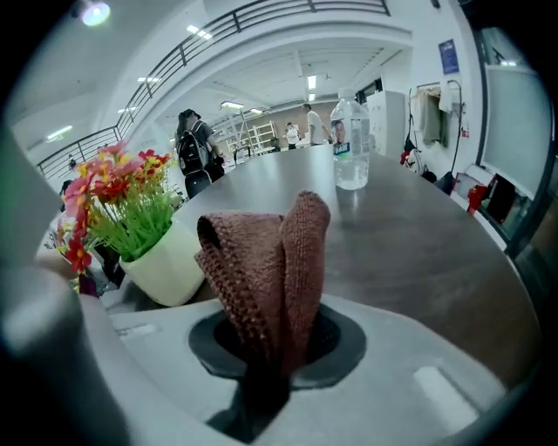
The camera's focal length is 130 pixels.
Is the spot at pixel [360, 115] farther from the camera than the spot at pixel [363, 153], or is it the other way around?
the spot at pixel [363, 153]
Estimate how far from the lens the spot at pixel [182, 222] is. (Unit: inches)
approximately 12.9 inches
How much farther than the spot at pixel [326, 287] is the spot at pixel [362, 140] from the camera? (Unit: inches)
approximately 2.9 inches
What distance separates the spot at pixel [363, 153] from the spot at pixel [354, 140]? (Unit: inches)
approximately 1.3 inches
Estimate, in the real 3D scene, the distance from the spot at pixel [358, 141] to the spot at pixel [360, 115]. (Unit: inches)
approximately 1.9 inches
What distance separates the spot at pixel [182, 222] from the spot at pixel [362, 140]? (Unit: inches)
approximately 18.8 inches
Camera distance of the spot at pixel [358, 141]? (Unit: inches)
approximately 7.9 inches
